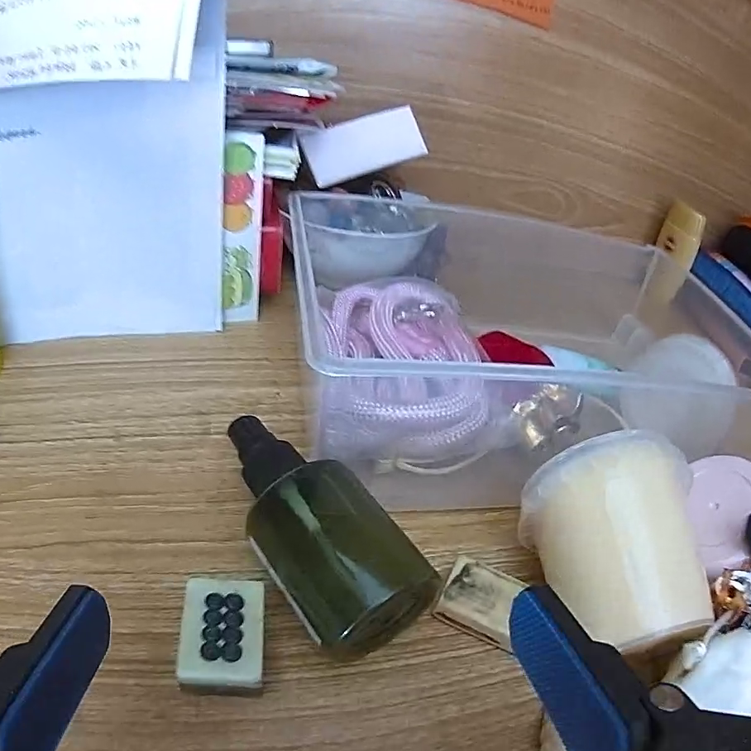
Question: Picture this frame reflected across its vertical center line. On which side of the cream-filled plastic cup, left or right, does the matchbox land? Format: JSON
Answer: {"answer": "right"}

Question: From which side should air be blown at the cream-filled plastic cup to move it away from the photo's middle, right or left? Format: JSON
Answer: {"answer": "left"}

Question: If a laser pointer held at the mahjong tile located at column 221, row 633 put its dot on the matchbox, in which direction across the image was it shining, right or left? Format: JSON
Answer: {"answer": "right"}

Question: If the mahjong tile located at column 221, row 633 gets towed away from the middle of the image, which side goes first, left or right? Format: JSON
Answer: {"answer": "left"}

